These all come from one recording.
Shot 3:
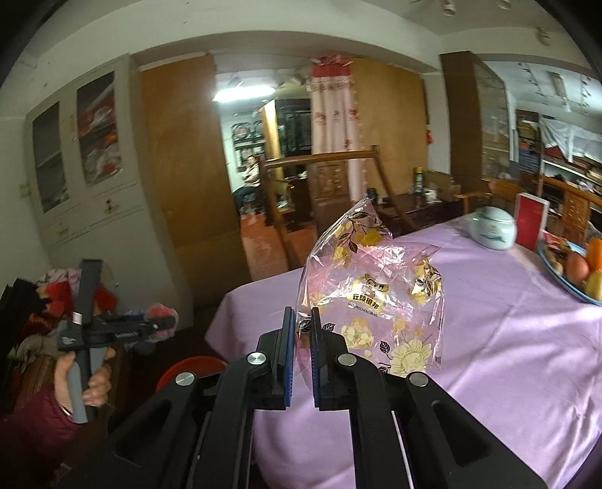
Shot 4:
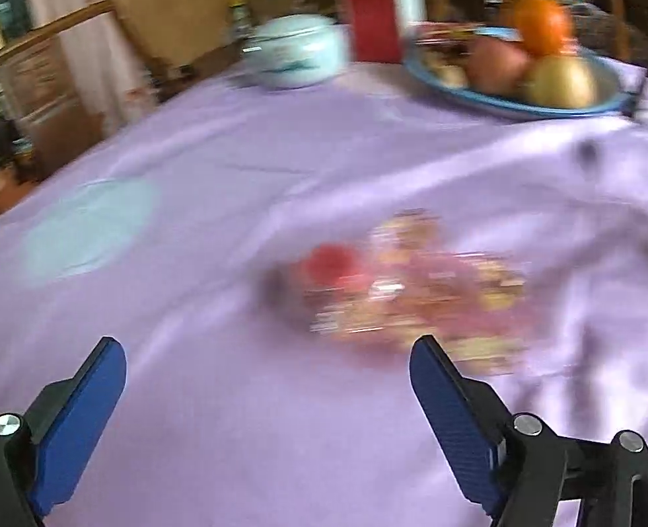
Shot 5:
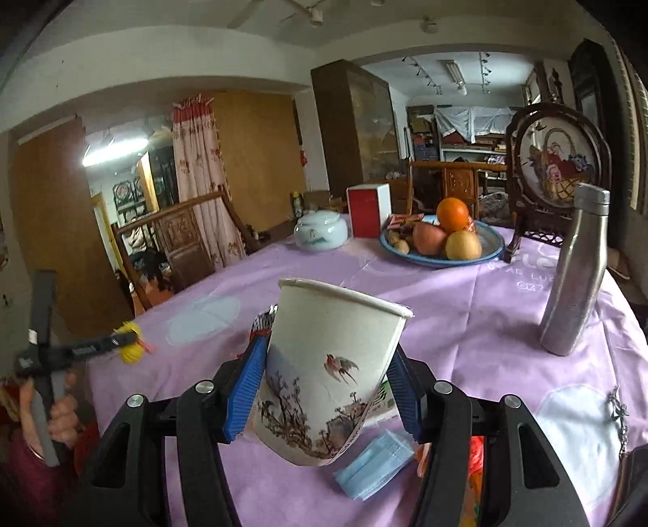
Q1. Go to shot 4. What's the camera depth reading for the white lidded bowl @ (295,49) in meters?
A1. Approx. 0.46 metres.

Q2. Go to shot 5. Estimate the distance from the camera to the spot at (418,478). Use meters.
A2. Approx. 0.14 metres.

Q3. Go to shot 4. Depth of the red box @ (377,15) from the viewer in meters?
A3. Approx. 0.49 metres.

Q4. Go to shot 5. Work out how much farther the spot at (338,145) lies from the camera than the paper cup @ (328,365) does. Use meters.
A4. Approx. 2.19 metres.

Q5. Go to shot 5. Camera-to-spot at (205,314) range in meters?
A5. Approx. 0.42 metres.

